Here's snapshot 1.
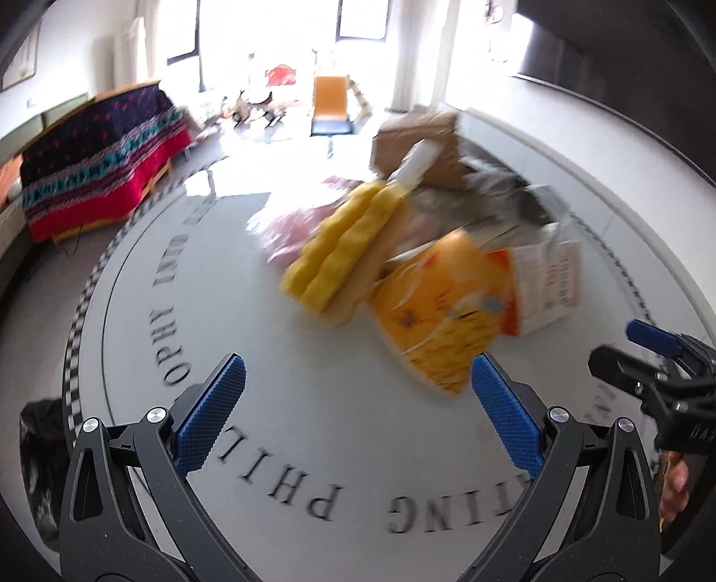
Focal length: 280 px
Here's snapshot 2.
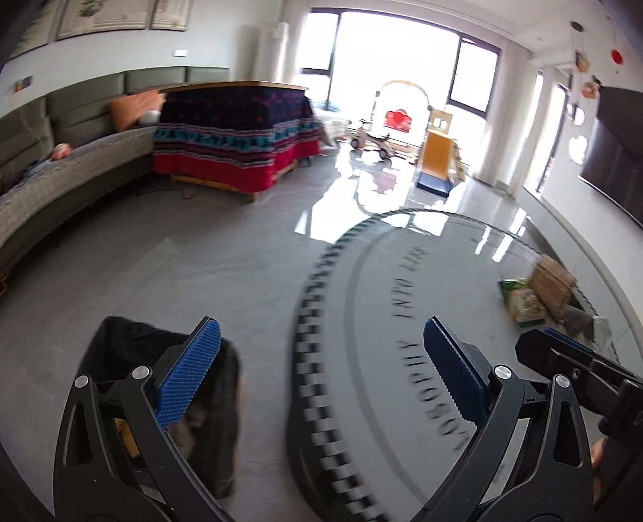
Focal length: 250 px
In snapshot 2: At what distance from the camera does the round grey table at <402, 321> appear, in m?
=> Close to 0.281 m.
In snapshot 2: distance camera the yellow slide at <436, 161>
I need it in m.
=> The camera is 2.298 m from the yellow slide at <436, 161>.
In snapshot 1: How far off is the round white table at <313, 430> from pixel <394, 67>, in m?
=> Looks like 3.669 m.
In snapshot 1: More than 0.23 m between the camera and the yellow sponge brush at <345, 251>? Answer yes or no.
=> no
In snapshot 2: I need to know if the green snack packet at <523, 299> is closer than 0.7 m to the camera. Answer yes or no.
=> yes
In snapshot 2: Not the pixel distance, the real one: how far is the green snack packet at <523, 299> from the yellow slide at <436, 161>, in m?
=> Close to 2.441 m.
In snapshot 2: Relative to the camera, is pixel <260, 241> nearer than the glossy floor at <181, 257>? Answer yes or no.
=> no
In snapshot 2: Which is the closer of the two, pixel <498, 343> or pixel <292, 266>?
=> Pretty sure it's pixel <498, 343>.
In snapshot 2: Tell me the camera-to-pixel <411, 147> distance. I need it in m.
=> Maybe 2.754 m.
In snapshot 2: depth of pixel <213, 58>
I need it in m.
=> Its depth is about 2.038 m.
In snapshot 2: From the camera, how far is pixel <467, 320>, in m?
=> Looks like 0.296 m.
